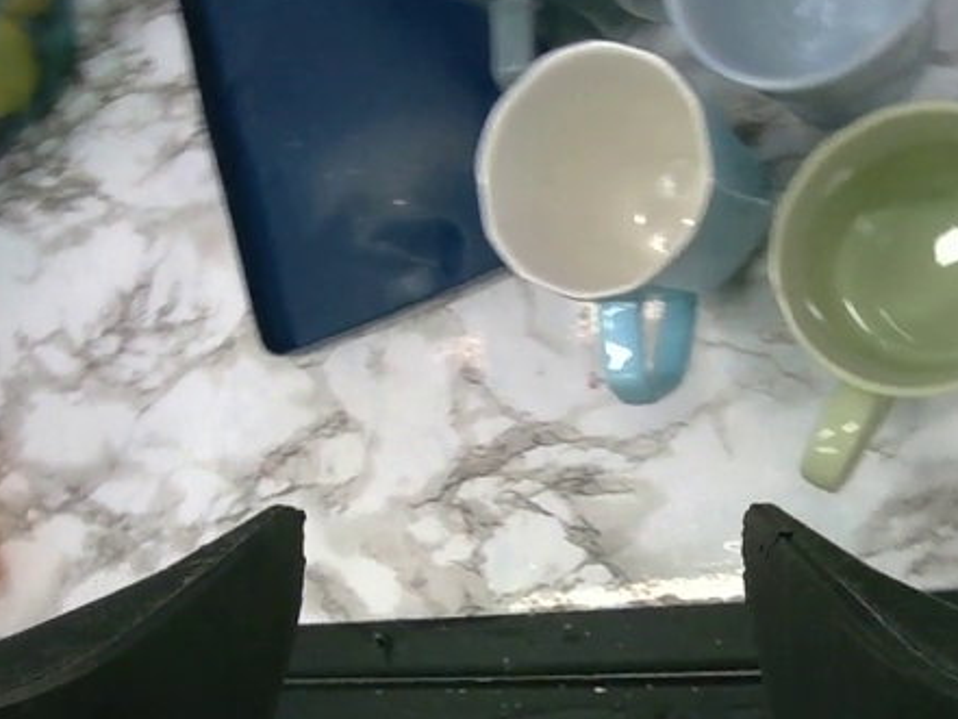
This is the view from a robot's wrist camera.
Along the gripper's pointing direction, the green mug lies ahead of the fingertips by 18.4 centimeters.
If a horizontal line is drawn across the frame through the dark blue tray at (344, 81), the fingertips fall below it.
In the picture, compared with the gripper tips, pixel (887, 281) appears higher.
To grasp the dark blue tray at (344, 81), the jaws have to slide left.
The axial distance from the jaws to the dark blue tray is 34.9 centimeters.
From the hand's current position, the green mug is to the right.
